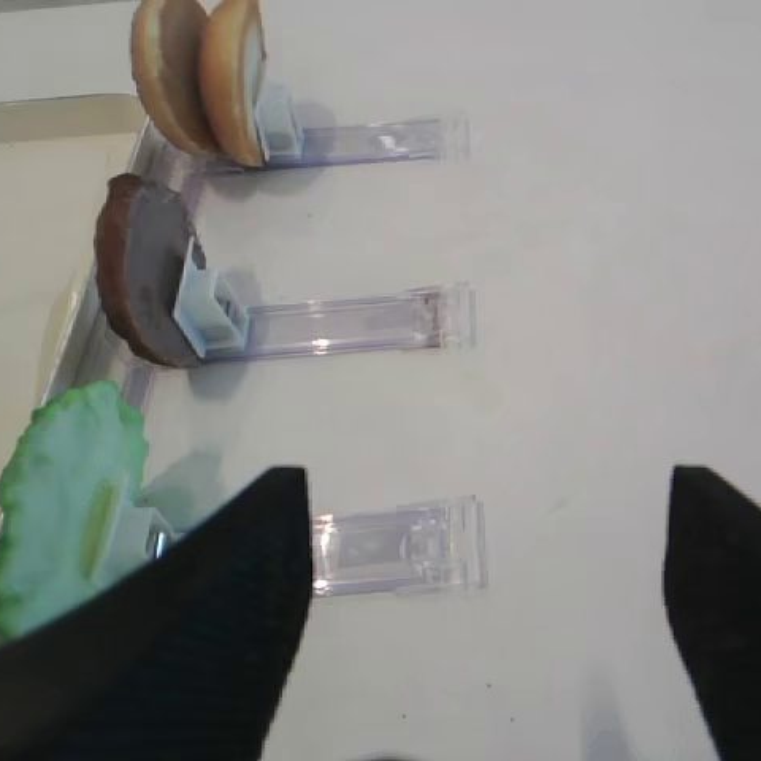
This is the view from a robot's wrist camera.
I need the approach-axis distance from the fingertips to the standing lettuce leaf at 67,506. Use a full sentence.
=> The approach depth from the fingertips to the standing lettuce leaf at 67,506 is about 128 millimeters.
Is the gripper to the left of the standing lettuce leaf at 67,506 in the image? True or false?
=> false
